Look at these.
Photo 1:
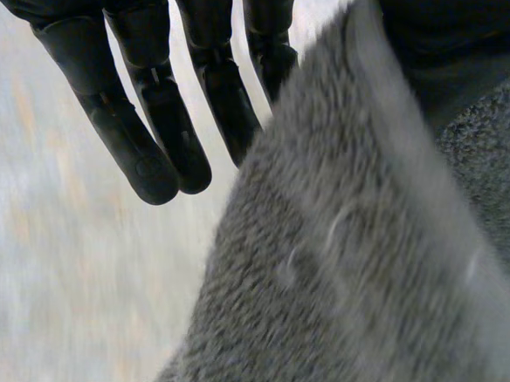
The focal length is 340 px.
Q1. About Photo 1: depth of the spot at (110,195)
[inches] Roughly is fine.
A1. 22

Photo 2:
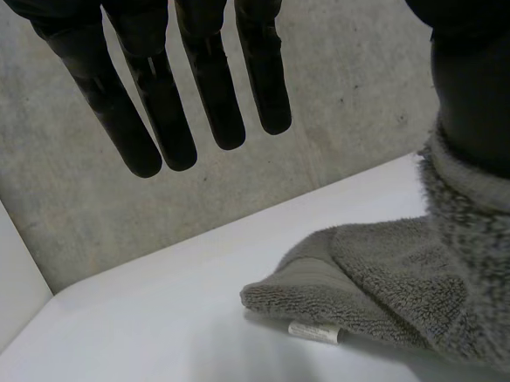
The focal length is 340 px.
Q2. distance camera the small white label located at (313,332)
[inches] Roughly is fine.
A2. 11

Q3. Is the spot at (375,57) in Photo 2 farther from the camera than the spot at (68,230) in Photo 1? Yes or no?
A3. yes

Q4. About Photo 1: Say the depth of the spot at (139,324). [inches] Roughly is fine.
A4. 21

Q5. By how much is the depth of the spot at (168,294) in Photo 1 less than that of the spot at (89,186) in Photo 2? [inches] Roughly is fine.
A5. 4

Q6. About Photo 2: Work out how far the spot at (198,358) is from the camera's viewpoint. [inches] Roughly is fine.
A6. 12

